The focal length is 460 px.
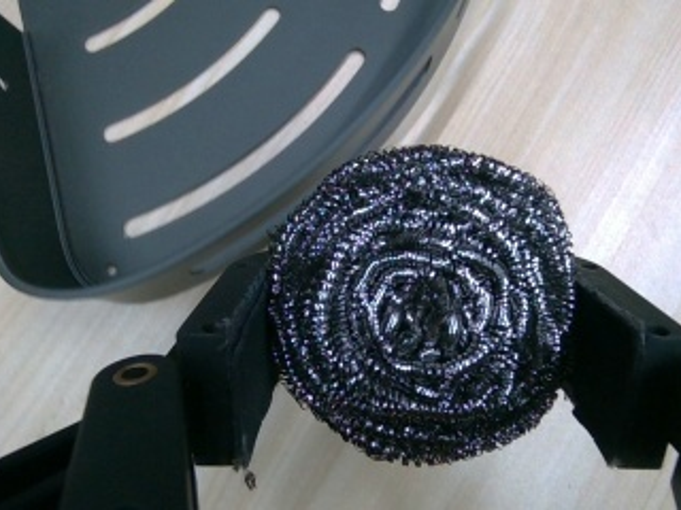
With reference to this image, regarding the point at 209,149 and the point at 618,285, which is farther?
the point at 209,149

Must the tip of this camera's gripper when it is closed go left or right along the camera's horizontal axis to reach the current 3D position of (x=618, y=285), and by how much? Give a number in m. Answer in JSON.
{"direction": "right", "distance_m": 0.035}

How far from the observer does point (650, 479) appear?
0.159 metres

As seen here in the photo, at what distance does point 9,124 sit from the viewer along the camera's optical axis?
17.4 centimetres

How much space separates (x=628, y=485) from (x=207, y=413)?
0.164 m

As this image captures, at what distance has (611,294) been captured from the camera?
0.078 m

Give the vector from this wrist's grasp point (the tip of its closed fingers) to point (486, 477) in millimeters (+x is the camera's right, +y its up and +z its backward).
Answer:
(36, -73, -51)

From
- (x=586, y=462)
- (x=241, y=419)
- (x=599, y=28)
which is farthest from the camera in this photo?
(x=599, y=28)

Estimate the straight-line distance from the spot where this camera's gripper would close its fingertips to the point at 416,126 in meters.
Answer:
0.093

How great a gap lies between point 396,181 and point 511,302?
29 millimetres

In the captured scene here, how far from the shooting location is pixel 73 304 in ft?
0.602

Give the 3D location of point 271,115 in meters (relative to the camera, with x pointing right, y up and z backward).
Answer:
(-0.028, 0.056, -0.188)

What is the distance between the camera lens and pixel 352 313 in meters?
0.081

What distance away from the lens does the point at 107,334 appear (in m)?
0.181

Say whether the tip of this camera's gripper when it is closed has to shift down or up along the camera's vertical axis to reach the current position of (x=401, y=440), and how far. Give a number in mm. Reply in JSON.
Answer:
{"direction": "down", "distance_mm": 25}

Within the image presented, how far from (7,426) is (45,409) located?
15mm

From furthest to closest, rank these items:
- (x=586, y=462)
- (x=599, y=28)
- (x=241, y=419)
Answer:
(x=599, y=28) → (x=586, y=462) → (x=241, y=419)

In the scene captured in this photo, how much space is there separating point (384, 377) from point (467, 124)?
0.439ft

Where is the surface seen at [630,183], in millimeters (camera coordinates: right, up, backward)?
(115, 28, -174)

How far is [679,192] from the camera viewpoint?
17.2 centimetres

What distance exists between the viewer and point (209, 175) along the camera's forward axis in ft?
0.613

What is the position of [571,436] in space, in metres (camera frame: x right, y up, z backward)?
(0.085, -0.067, -0.163)

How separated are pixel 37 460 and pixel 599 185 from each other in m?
0.188

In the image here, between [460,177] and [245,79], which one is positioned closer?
[460,177]

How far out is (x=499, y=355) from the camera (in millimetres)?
78

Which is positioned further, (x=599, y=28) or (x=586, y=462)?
(x=599, y=28)

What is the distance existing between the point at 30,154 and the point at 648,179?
0.783ft
